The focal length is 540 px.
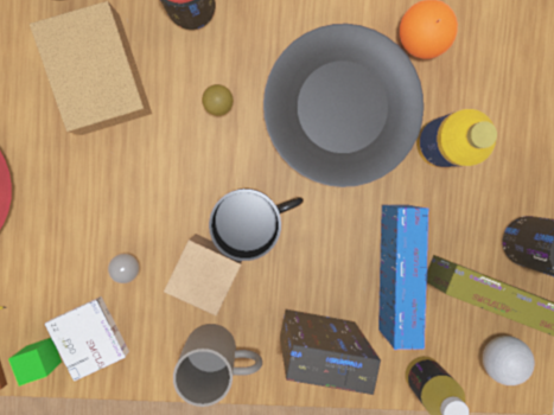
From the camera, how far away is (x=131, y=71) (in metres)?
0.667

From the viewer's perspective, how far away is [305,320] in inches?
27.71

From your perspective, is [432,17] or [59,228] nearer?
[432,17]

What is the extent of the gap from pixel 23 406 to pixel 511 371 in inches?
47.11

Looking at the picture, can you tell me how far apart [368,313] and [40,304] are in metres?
0.449

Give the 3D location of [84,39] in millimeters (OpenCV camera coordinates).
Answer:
(-233, -204, 662)

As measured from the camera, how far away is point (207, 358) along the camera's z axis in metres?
0.746

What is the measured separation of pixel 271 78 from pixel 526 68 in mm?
359

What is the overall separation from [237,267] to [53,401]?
3.180 feet

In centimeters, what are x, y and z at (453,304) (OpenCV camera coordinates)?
(25.3, 13.8, 75.9)

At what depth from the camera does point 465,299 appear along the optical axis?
66.4 centimetres

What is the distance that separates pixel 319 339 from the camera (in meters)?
0.628

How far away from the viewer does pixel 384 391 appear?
762mm

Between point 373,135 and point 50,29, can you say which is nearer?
point 50,29

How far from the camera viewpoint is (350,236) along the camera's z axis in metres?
0.747

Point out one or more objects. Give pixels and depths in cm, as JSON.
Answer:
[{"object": "mug", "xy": [208, 369], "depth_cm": 74.6}, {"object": "box", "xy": [90, 68], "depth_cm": 66.4}]

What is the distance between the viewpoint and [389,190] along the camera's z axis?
0.746m
